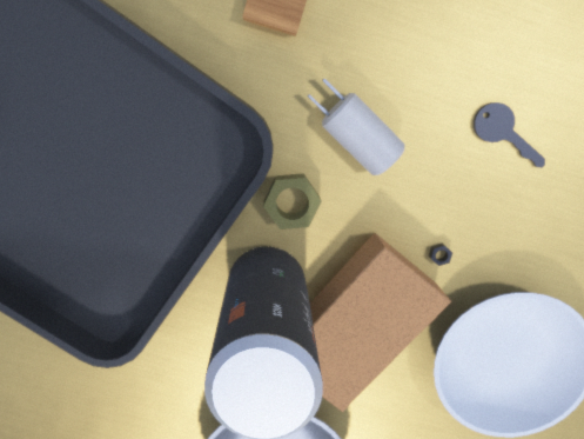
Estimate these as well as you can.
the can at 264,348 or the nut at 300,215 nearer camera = can
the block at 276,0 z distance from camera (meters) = 0.30
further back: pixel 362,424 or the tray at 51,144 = pixel 362,424
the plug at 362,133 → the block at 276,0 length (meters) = 0.09
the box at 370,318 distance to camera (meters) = 0.33
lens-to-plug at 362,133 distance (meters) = 0.31
